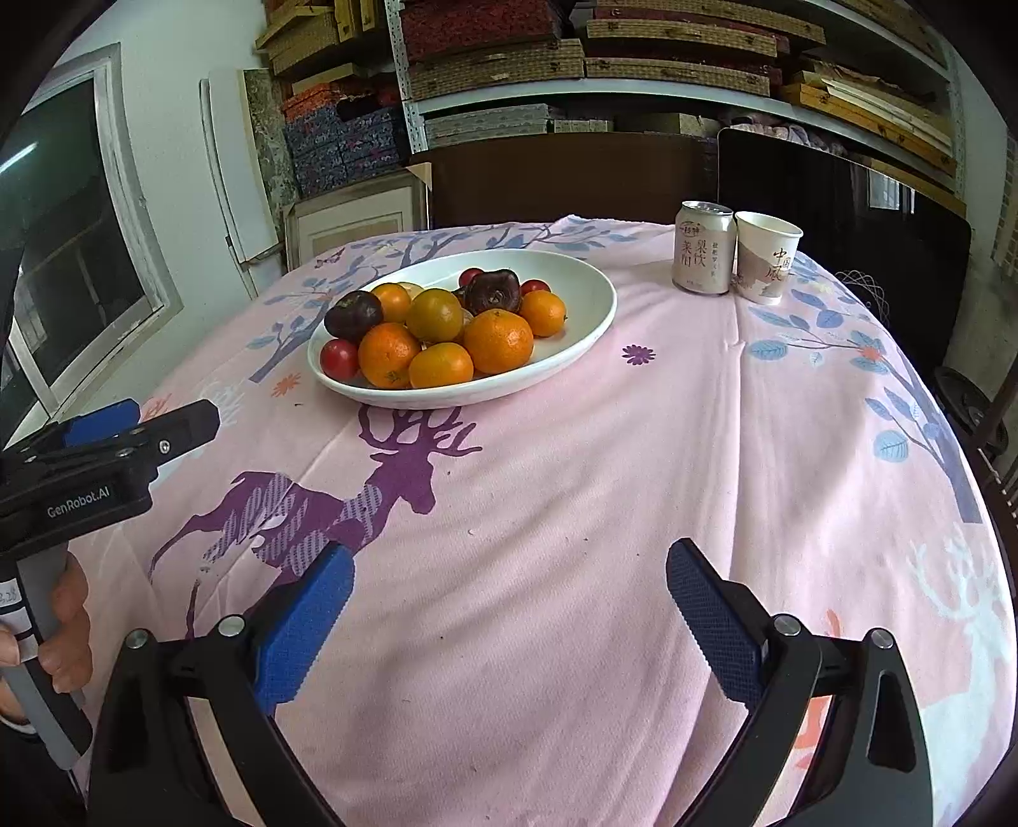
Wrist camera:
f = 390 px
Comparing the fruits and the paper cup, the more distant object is the paper cup.
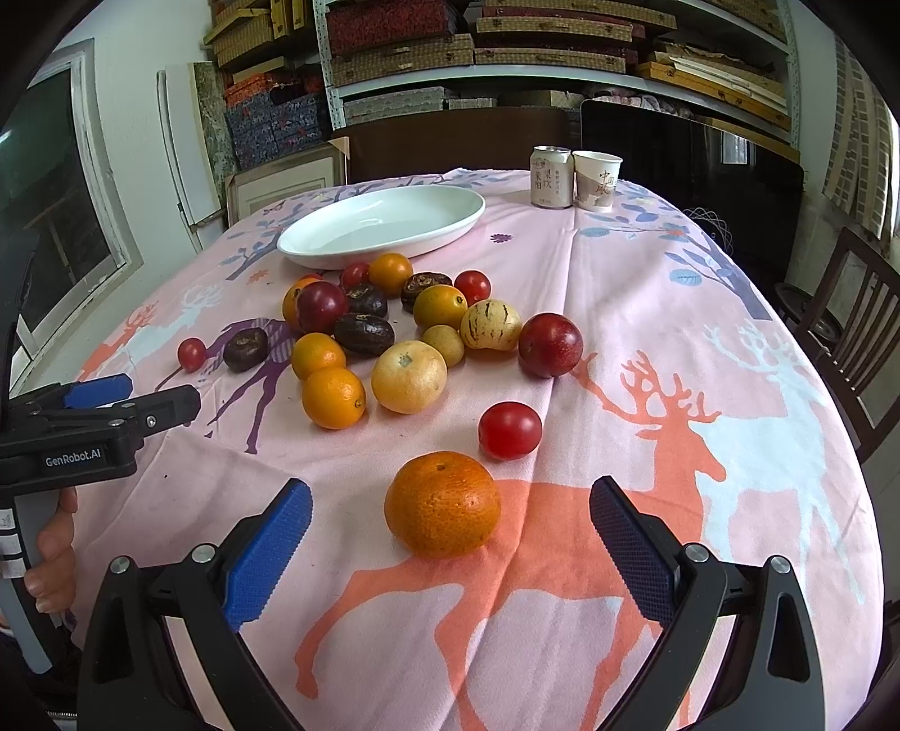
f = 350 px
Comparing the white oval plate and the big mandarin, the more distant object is the white oval plate.
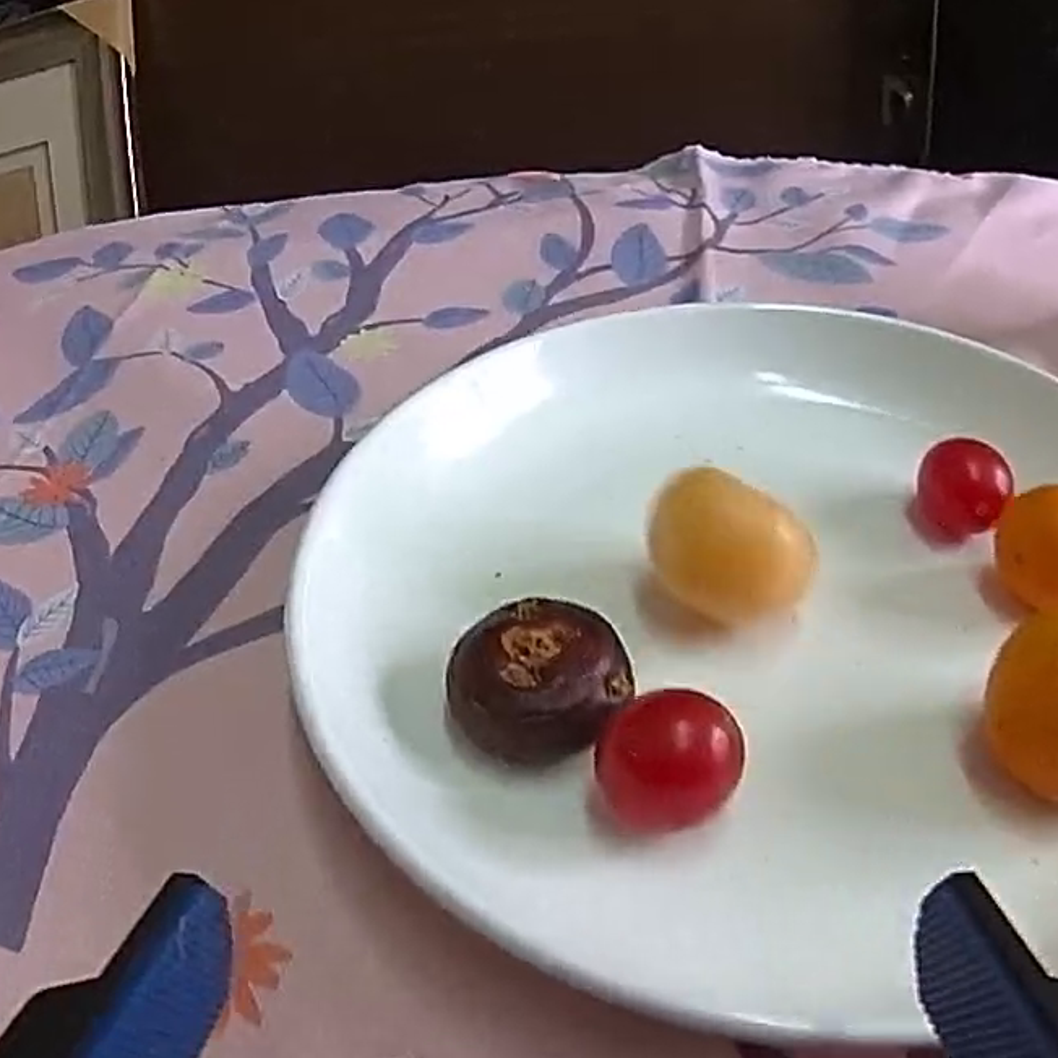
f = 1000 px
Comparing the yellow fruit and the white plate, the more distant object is the white plate.
